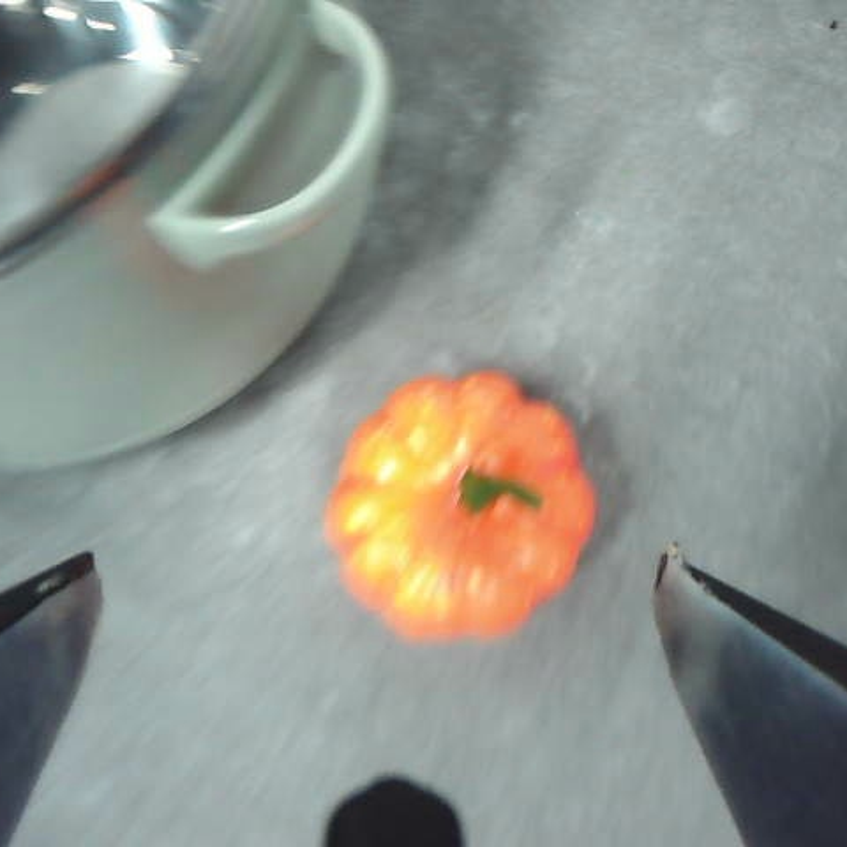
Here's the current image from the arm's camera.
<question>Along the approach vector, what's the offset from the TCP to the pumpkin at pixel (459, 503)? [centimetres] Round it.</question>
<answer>Around 9 centimetres.</answer>
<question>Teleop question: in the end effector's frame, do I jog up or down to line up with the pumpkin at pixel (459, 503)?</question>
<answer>Down.</answer>
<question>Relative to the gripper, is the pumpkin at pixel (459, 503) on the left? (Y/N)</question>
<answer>N.</answer>
